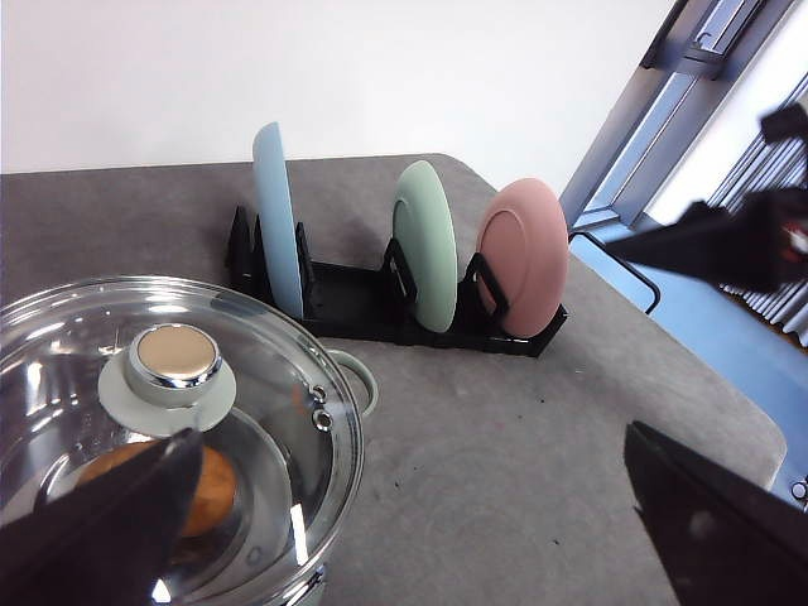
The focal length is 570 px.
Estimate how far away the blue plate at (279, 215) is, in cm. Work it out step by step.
Actual size ≈ 3.1 cm
Opposite edges: (259, 225), (293, 220)
Apparent size = √((293 - 259)² + (225 - 220)²) = 34 px
Distance = focal length × actual size / apparent size = 570 × 3.1 / 34 = 52.0 cm
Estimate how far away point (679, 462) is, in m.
0.093
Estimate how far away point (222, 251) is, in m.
0.688
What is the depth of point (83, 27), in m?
0.602
